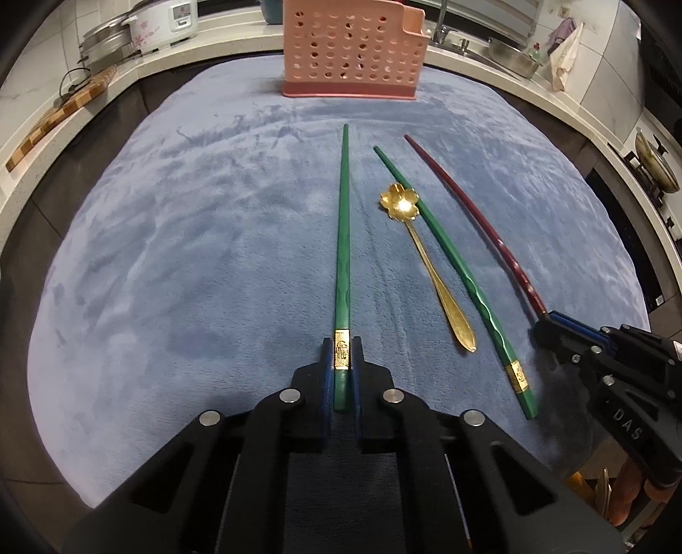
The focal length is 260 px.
What's the distance from my viewpoint to the flower-bowled spoon @ x=426, y=252, in centimetres? Round it. Reply in plain English.
Depth: 16 centimeters.
How far do you reckon the flower-bowled spoon @ x=426, y=252 is from the spot at x=306, y=242, in centimetres? Round it. Reply in plain English.
About 8 centimeters apart.
What depth would a depth sensor at the camera report for the plush cloth @ x=192, y=238, in centimetres? Round it. Reply in plain English.
Looks like 15 centimeters.
Which lies at a shorter distance from the camera: the spot at x=306, y=242 or the spot at x=315, y=481? Reply in plain English.
Looks like the spot at x=315, y=481.
